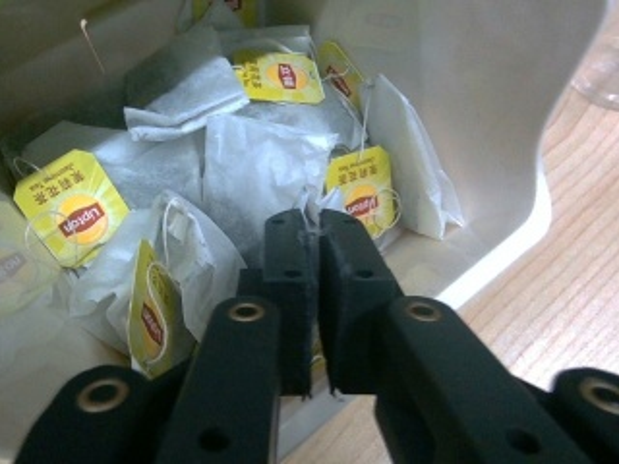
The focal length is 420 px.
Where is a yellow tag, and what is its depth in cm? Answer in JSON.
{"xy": [70, 202], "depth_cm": 13.1}
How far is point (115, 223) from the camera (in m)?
0.133
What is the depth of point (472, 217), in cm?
13.9
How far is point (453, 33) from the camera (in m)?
0.114
